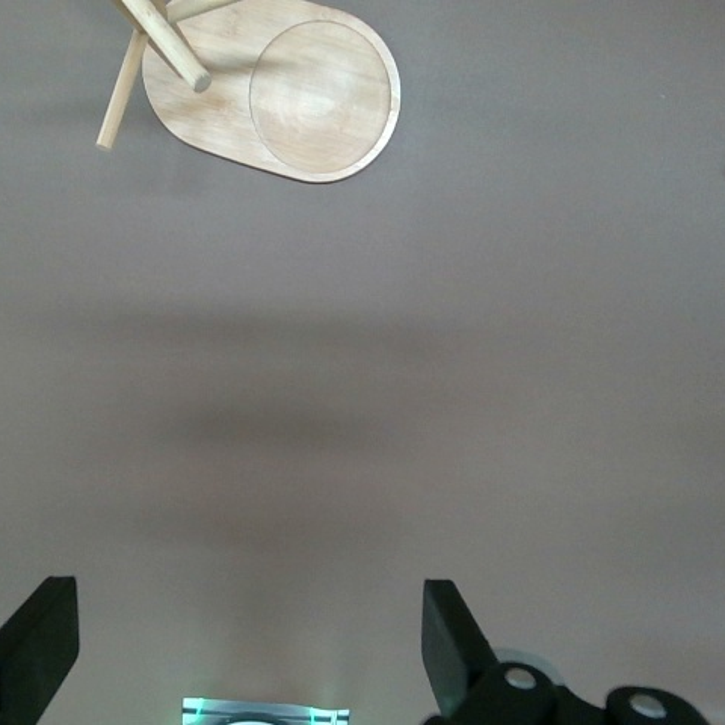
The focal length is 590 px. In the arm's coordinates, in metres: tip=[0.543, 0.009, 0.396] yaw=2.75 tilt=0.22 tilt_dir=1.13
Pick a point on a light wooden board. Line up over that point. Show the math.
Light wooden board: at (301, 104)
Going straight down, the gripper lands at: (282, 305)
Offset right in the picture ≈ 0.020 m
Offset up in the picture ≈ 0.171 m
Picture right, in the arm's axes = (cos(yaw), sin(yaw)) = (cos(2.75), sin(2.75)) = (-0.924, 0.382)
Picture up, in the arm's axes = (-sin(yaw), cos(yaw)) = (-0.382, -0.924)
Move = offset right * picture right + offset up * picture up = 0.020 * (-0.924, 0.382) + 0.171 * (-0.382, -0.924) = (-0.084, -0.150) m
New position = tip + move = (0.543, 0.009) + (-0.084, -0.150) = (0.459, -0.141) m
Distance to move = sqrt((-0.084)^2 + (-0.150)^2) = 0.172 m
Lined up before moving (within 0.02 m)? 0.172 >= 0.02, so no
